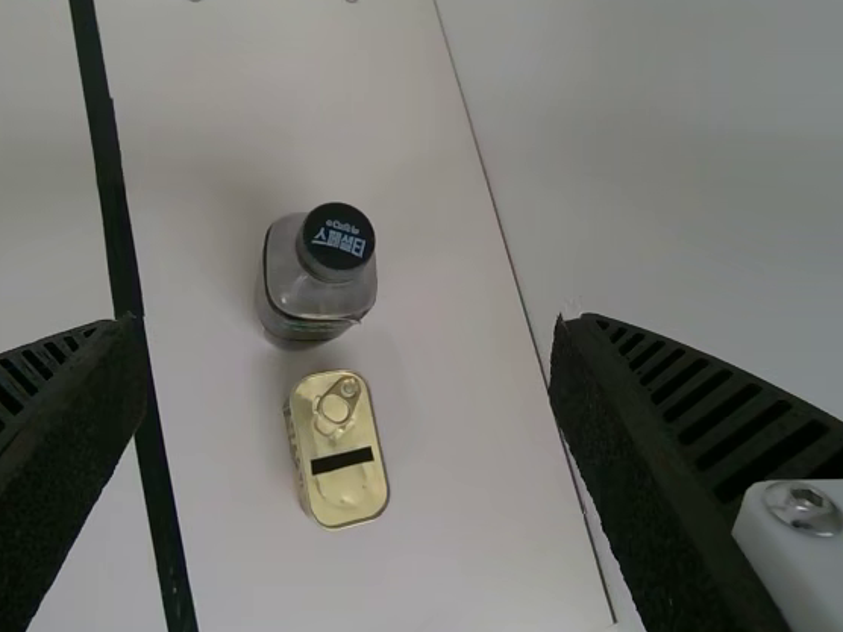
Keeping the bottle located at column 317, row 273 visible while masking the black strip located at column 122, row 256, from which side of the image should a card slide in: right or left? left
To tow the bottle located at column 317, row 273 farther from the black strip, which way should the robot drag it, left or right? right
